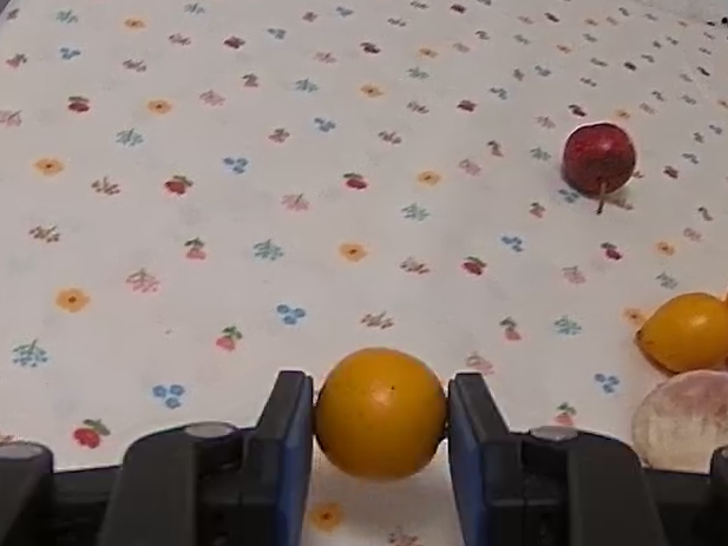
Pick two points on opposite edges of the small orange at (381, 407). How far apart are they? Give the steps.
Actual size ≈ 2.3 cm
Endpoints: (381, 348), (381, 480)
Size in the image = 480 - 348 = 132 px
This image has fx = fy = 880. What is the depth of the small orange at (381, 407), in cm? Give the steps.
Distance from the camera = focal length * actual size / size in the image = 880 * 2.3 / 132 = 15.3 cm
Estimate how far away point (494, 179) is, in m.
0.298
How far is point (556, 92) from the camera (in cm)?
36.5
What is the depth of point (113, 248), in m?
0.219
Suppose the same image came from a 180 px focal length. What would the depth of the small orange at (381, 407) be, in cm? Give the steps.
Distance from the camera = focal length * actual size / size in the image = 180 * 2.3 / 132 = 3.1 cm
